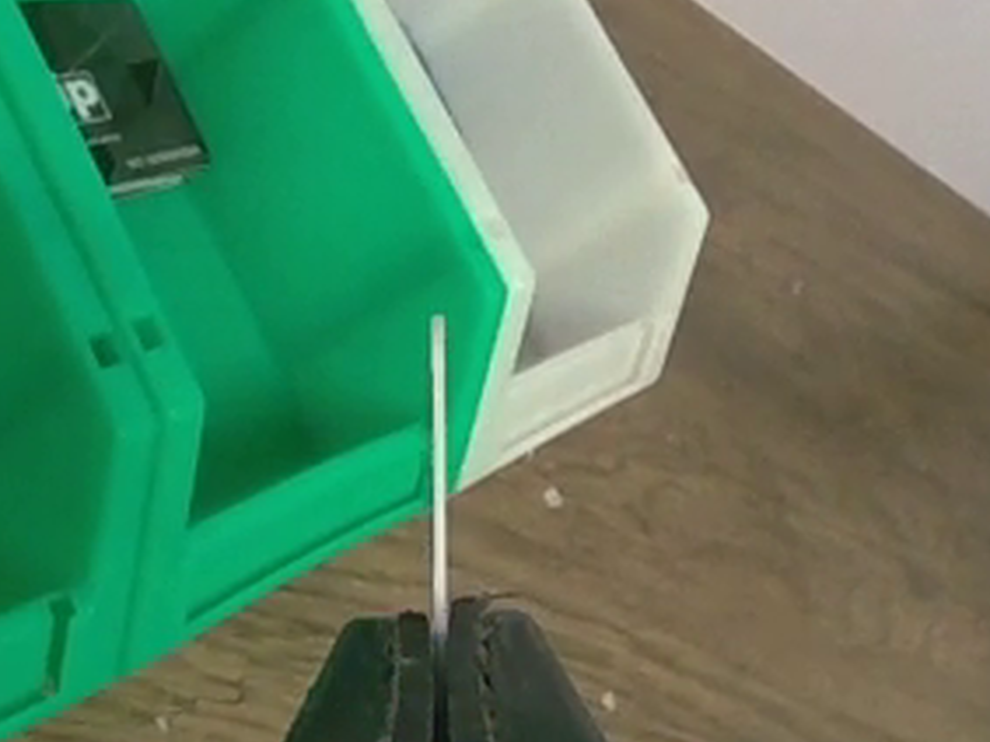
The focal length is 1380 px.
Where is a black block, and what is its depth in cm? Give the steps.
Position in the image: (110, 99)
Edge pixels: (77, 2), (165, 185)
Size in the image = √((165 - 77)² + (185 - 2)²) = 203 px
True size ≈ 5.8 cm
Depth = focal length · true size / size in the image = 1380 · 5.8 / 203 = 39.4 cm
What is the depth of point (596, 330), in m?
0.470
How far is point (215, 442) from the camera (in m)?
0.368
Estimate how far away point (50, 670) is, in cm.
26.8
